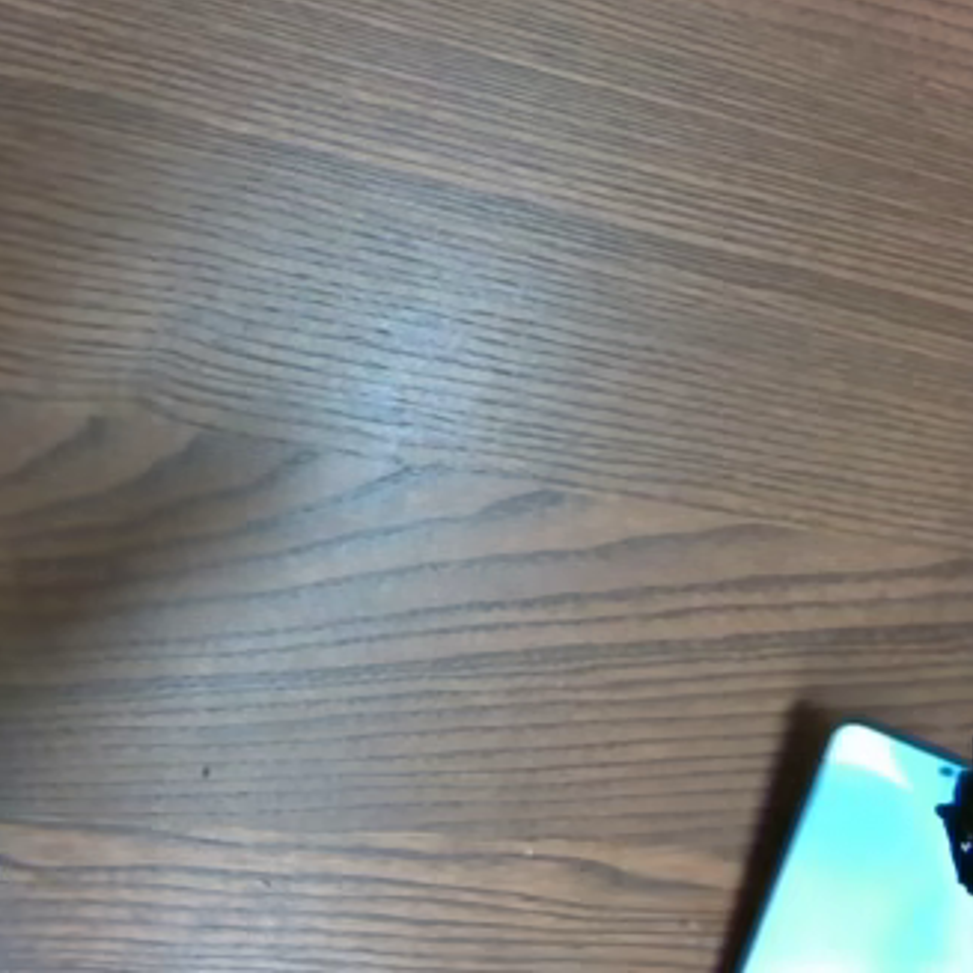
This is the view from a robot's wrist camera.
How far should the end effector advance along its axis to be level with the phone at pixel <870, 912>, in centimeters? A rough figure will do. approximately 18 centimeters
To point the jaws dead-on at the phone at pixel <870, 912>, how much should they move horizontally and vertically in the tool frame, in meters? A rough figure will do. right: 0.16 meters, down: 0.25 meters
